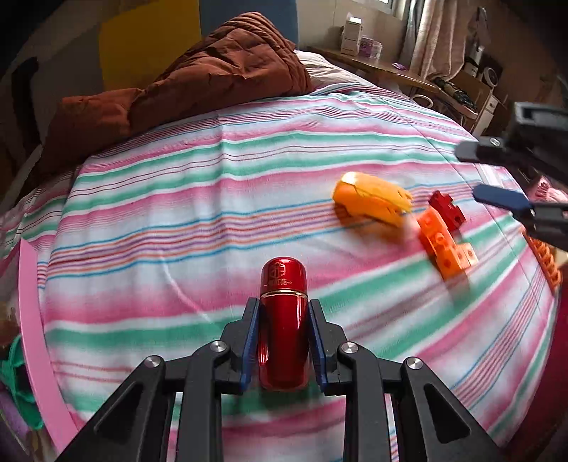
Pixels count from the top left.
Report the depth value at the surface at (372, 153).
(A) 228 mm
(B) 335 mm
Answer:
A
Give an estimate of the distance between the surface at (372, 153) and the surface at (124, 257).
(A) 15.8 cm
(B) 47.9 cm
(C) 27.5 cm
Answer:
C
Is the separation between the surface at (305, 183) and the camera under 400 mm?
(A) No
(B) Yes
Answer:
B
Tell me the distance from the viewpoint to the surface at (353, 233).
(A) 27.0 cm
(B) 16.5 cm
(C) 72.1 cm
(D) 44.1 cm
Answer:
B
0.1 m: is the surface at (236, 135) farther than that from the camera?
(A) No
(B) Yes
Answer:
B
